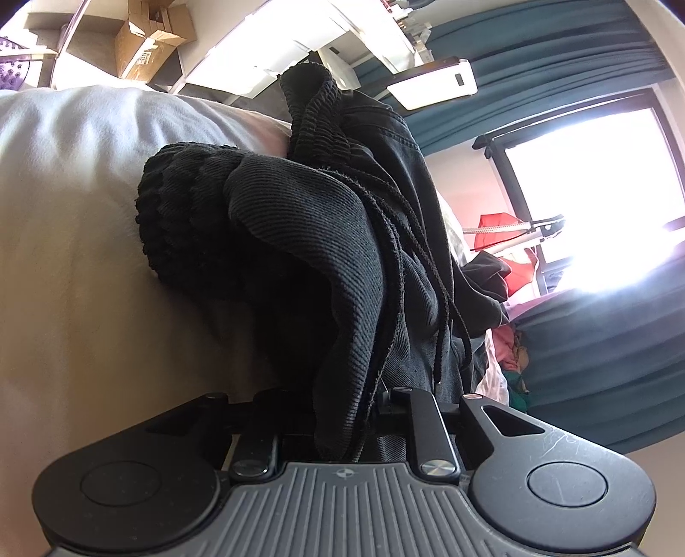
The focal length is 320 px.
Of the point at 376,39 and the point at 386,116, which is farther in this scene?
the point at 376,39

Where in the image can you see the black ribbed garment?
[308, 257]

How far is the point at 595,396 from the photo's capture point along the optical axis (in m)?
1.580

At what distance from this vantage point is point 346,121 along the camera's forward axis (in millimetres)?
312

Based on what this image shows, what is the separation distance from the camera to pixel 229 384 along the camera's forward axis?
0.140 metres

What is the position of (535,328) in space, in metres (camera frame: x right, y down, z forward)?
(1.095, 0.177, 1.642)

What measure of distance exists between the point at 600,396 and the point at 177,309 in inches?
92.60

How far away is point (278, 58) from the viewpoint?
3.084 ft

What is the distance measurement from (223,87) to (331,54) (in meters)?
0.643

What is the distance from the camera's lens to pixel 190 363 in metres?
0.127

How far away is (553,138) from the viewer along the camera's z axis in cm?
153.1

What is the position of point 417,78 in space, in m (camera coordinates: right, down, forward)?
(0.281, -0.880, 1.046)

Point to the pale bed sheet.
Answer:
(72, 240)

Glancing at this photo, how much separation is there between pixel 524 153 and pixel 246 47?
66.24 inches

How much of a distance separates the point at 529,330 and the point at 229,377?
6.167 ft

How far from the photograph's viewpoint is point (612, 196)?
4.757 ft

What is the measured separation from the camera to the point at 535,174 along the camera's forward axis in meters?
1.661

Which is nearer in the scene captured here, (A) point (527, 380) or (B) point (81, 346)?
(B) point (81, 346)

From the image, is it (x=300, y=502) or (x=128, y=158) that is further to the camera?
(x=128, y=158)
